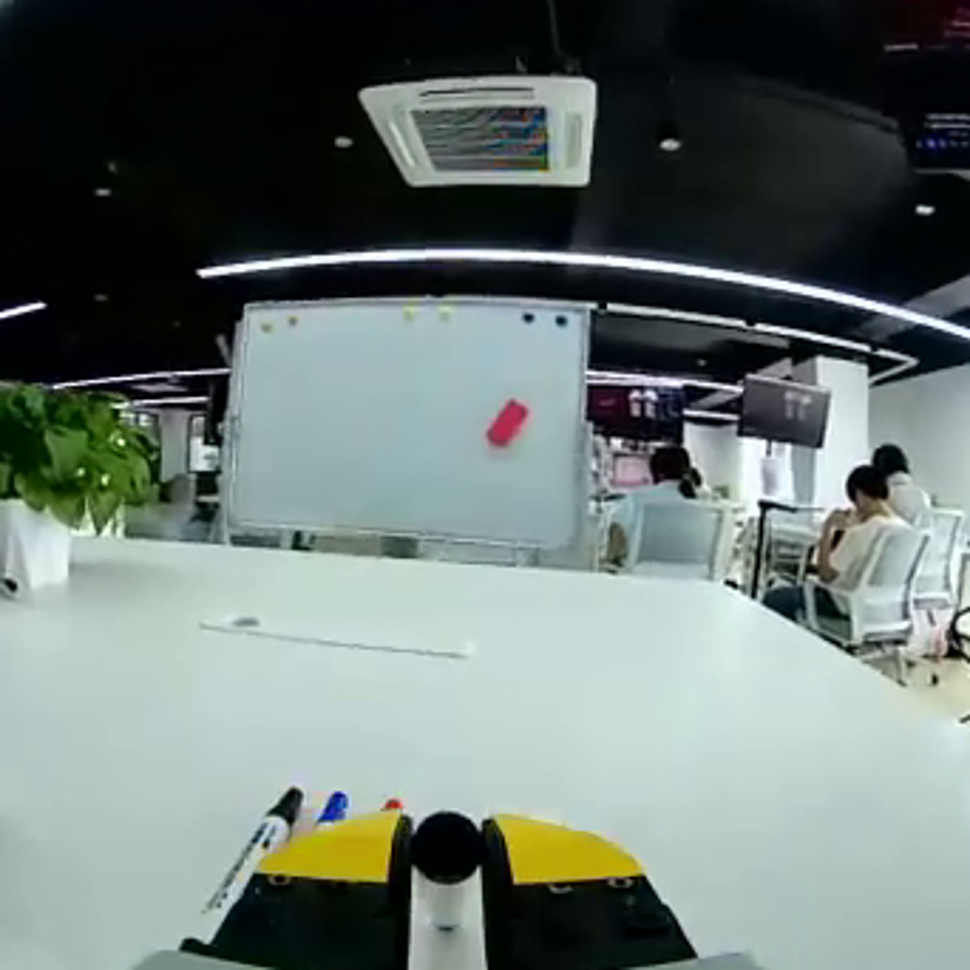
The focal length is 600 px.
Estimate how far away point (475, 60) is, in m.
1.897
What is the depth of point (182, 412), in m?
4.760
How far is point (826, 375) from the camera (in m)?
4.929
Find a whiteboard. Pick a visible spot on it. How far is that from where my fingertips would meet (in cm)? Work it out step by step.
Where the fingertips would meet: at (474, 790), depth ≈ 12.8 cm
Whiteboard: at (364, 401), depth ≈ 143.9 cm
Ahead = object depth - fingertip depth = 143.9 - 12.8 = 131.1 cm
Right of the fingertips ≈ -15.9 cm
Down from the fingertips ≈ -41.4 cm
Distance = √(ahead² + right² + down²) = √(131.1² + (-15.9)² + (-41.4)²) = 138.4 cm
